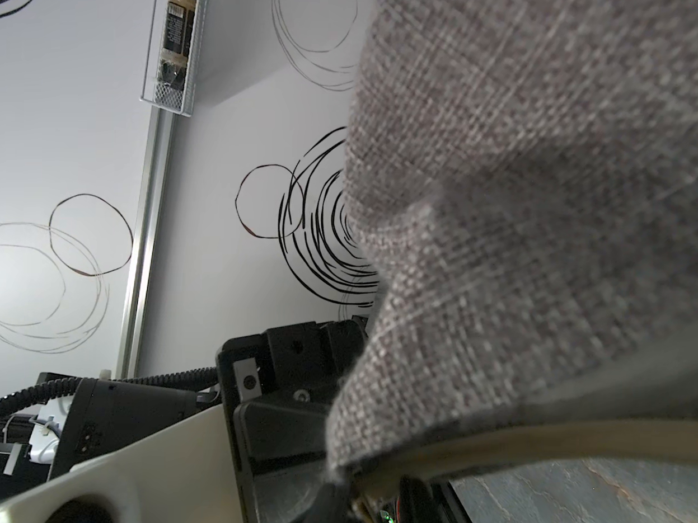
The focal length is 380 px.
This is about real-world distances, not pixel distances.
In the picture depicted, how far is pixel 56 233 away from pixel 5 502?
0.64m

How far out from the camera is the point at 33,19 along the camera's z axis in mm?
555

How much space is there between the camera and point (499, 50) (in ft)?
0.22

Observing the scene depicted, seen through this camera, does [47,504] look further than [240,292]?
No

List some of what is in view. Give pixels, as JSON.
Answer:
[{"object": "tan zipper tape", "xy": [659, 444]}]

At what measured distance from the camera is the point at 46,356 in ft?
2.12

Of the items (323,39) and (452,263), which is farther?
(323,39)

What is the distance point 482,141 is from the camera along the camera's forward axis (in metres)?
0.07

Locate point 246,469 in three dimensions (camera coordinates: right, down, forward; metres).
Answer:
(-0.037, 0.071, 0.136)

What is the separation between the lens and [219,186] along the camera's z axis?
0.64 m

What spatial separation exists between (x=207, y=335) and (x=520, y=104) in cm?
70.1

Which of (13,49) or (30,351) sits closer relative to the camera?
(13,49)

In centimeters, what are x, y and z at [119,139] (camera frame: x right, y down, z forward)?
(-34.0, -16.7, 59.8)

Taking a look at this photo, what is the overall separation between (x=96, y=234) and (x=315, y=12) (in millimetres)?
470

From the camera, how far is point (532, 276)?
0.198 ft

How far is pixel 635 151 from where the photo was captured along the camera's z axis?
0.06 metres

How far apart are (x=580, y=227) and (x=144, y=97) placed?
57.6cm

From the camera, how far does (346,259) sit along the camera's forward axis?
708 mm
